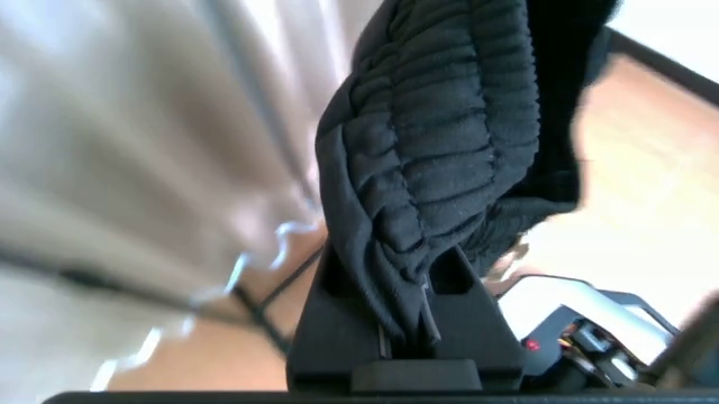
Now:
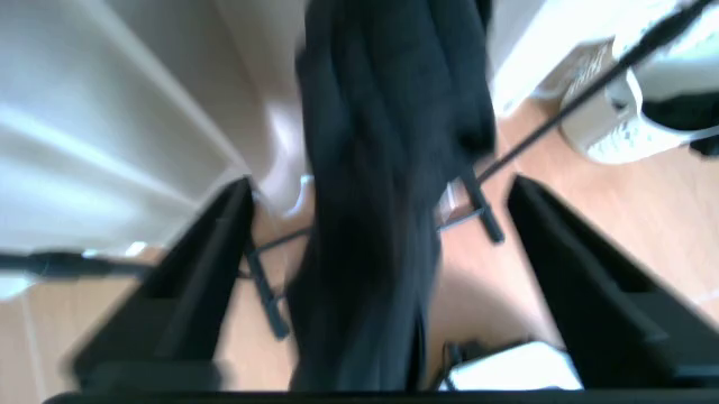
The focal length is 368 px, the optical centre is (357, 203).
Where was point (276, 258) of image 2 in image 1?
[280, 310]
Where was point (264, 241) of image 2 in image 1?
[263, 297]
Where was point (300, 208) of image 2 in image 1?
[286, 255]
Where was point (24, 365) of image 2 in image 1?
out of view
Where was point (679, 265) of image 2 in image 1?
[624, 177]
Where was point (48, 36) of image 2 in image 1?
[39, 126]
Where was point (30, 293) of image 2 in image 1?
out of view
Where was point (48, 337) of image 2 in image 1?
out of view
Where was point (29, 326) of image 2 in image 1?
out of view
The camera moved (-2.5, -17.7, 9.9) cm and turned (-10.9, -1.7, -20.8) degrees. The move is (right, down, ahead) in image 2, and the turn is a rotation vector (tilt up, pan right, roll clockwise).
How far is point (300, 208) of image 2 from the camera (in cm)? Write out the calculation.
Same point in image 1: (286, 255)
Lens distortion: small
Corrected for the turn = (286, 255) rotated by (10.9, 1.7, 20.8) degrees = (296, 160)
Parallax in y = 160 − 208 = -48 px
Pixels from centre = 160 − 203 = -43 px
Depth = (focal length × move down − pixels from centre × move ahead) / parallax = (368 × (-17.7) − (-43) × 9.9) / (-48) = (-6513.6 − (-425.7)) / (-48) = -6087.9 / (-48) = 126.8 cm
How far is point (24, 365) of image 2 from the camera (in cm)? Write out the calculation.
Same point in image 1: out of view, so can't triangulate
Estimated depth ≈ 115.4 cm
